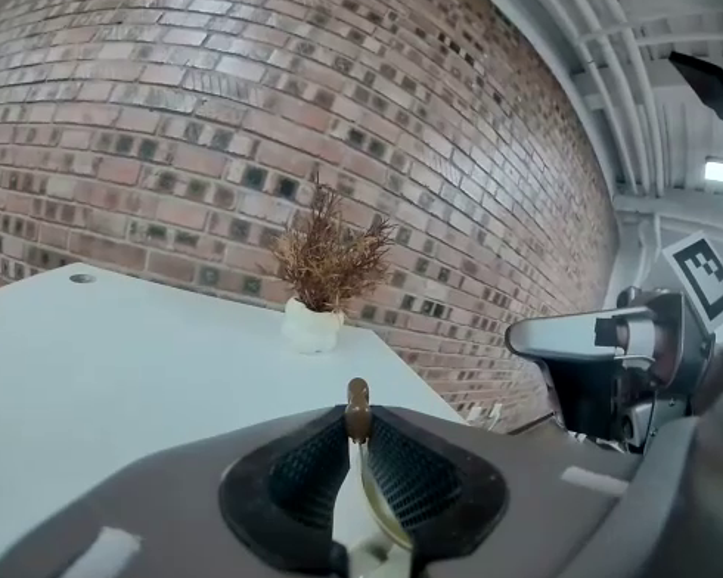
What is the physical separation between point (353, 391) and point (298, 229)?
466 millimetres

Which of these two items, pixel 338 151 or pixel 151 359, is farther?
pixel 338 151

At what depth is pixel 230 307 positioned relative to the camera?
1.450 ft

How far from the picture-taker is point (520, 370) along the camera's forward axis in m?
1.168

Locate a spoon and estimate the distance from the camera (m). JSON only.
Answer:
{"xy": [354, 401], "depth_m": 0.100}

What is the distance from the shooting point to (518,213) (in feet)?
2.634

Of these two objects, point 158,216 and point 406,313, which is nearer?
point 158,216

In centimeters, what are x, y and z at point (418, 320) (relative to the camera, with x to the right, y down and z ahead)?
(18.8, 10.3, 71.6)

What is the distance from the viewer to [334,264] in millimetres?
340

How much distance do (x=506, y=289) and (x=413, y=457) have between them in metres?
1.020

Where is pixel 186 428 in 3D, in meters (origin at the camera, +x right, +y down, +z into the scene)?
(-0.162, 0.127, 0.150)

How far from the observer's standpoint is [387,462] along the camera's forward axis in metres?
0.082

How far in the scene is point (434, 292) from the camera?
0.715 m

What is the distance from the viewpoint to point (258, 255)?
483mm

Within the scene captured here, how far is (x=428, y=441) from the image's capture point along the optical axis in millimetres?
69

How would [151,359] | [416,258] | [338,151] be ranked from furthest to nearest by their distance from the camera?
1. [416,258]
2. [338,151]
3. [151,359]

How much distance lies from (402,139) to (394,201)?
6.90 inches

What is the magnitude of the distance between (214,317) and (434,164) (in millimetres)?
687
